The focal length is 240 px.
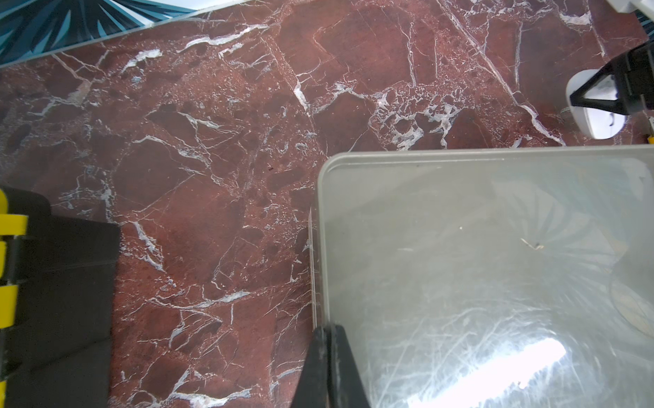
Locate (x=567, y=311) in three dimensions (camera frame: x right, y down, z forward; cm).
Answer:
(13.0, 5.4, 12.6)

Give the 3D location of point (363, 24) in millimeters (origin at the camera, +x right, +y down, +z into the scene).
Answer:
(58, -264, 366)

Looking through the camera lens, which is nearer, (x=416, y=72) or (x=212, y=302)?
(x=212, y=302)

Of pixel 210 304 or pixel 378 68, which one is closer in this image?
pixel 210 304

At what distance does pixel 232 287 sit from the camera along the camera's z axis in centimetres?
29.3

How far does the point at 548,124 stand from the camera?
0.375 m

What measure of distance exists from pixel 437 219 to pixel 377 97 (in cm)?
27.3

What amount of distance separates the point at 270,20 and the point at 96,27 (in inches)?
9.25

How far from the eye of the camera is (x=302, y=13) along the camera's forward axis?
14.09 inches

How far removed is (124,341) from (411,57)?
20.66 inches

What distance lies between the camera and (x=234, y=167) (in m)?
0.314

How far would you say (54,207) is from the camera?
0.285 meters

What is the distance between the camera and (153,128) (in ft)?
1.019

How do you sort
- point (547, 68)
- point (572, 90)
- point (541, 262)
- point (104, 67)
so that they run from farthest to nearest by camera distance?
point (547, 68)
point (572, 90)
point (104, 67)
point (541, 262)

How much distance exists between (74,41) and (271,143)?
0.294 m

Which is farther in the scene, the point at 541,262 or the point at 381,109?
the point at 381,109

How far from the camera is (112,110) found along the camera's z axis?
30.9 centimetres

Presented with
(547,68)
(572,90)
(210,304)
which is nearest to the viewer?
(210,304)

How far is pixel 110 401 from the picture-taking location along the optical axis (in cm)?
26.3

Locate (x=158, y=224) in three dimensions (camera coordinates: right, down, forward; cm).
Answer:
(-20.9, 2.4, 29.5)

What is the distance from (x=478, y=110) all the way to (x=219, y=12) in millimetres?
414

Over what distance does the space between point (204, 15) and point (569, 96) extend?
21.63 inches

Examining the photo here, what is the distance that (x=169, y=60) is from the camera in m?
0.326
